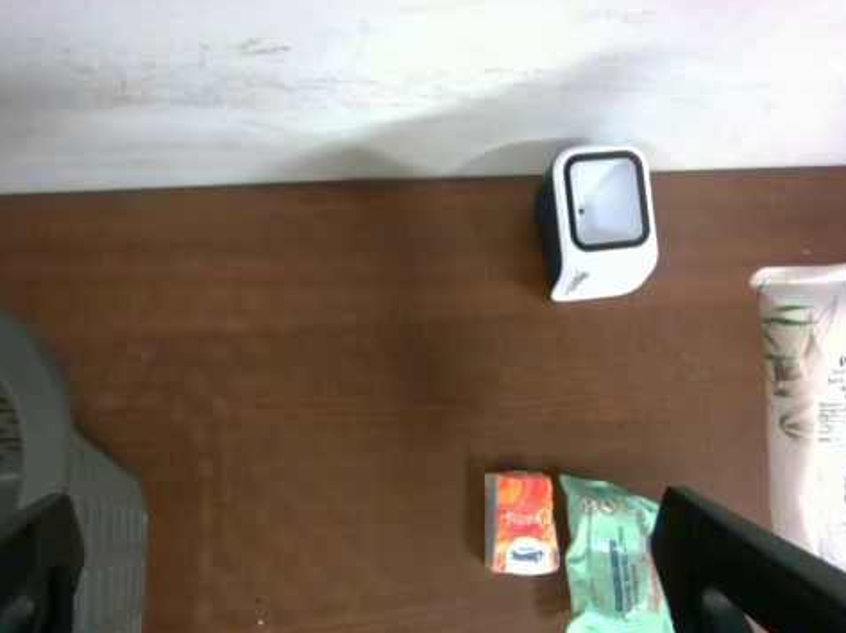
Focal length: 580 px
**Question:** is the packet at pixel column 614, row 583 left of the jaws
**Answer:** Nope.

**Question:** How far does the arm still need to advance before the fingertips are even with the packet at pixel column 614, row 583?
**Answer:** Around 24.0 cm.

